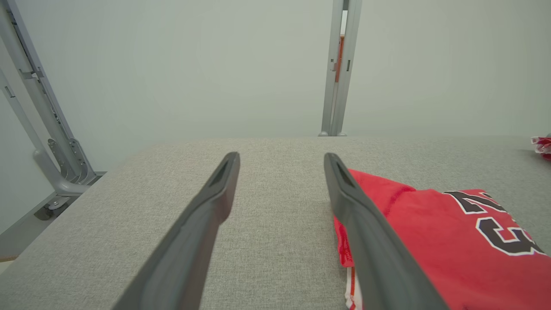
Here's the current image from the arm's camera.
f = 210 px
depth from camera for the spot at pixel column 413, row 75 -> It's roughly 70.0cm from the lens.
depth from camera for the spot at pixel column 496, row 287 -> It's roughly 16.4cm from the lens.
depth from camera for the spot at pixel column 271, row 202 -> It's roughly 29.6cm from the lens.
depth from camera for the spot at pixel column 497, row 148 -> It's roughly 44.0cm from the lens.
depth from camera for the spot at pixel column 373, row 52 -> It's roughly 66.9cm from the lens.
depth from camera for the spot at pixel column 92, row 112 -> It's roughly 76.5cm from the lens.
